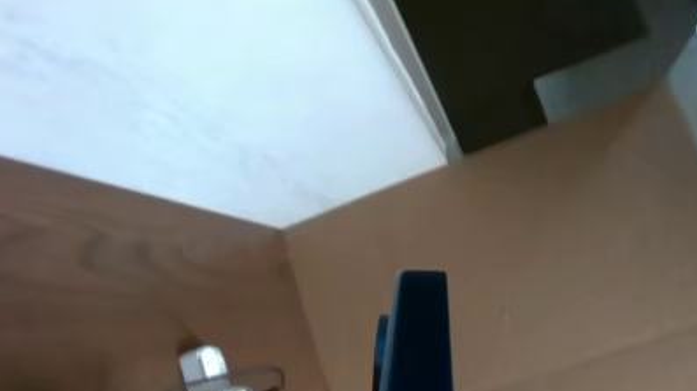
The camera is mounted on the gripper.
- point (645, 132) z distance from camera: 0.94 m
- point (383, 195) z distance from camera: 1.08 m
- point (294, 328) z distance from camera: 1.03 m
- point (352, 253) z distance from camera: 1.09 m
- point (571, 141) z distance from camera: 0.98 m
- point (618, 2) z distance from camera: 0.95 m
